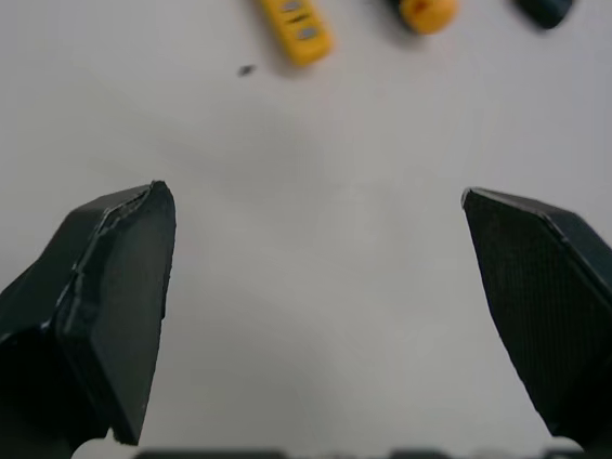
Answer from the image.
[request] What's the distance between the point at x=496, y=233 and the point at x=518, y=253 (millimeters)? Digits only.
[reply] 9
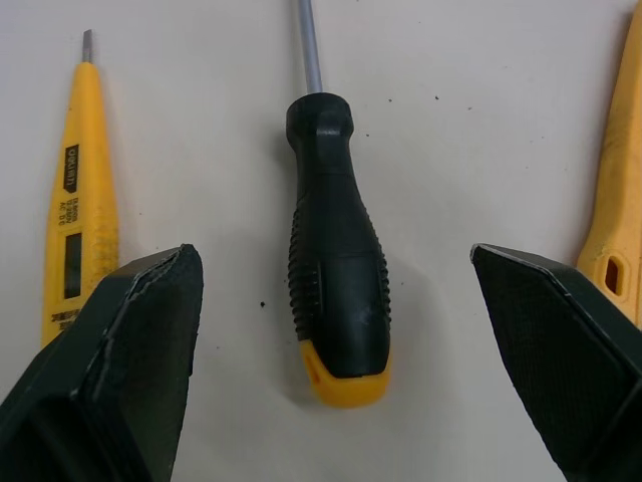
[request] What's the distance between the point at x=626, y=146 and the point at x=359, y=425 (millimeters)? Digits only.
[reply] 124
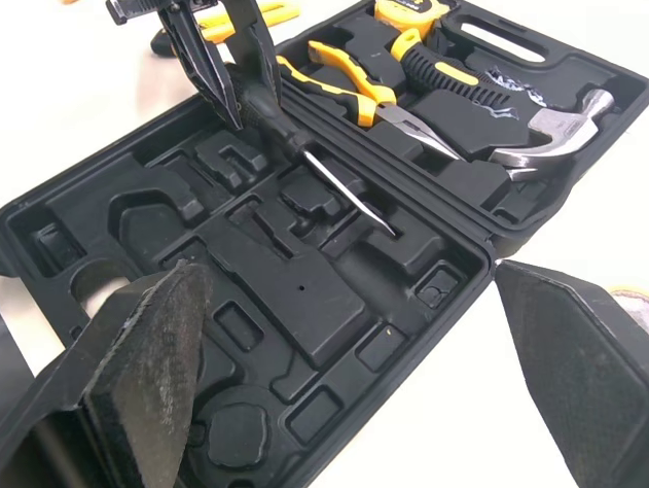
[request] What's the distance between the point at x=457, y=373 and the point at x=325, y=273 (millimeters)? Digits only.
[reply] 83
